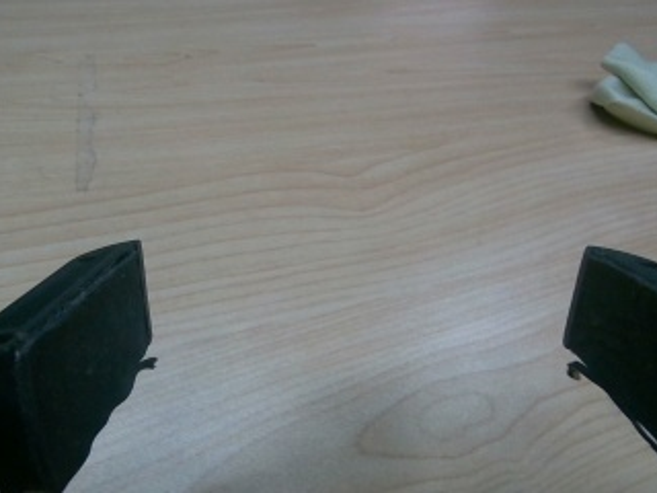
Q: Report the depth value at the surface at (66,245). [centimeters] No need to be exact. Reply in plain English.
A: The depth is 17 cm.
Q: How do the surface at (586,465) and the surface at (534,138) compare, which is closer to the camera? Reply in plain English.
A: The surface at (586,465).
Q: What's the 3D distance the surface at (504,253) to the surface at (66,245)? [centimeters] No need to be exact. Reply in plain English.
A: I'd say 18 cm.
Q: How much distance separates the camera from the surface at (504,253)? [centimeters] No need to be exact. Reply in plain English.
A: I'd say 19 cm.
